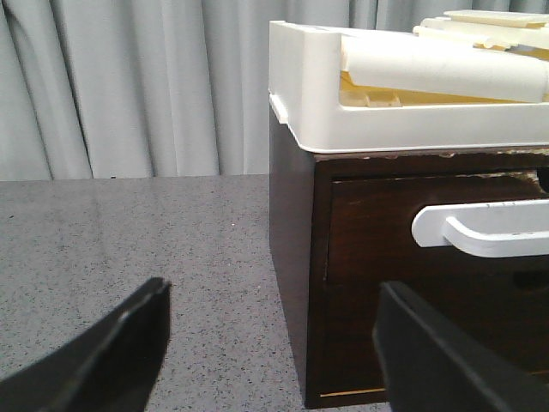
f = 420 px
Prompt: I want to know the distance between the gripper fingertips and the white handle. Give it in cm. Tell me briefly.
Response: Around 22.3 centimetres to the white handle.

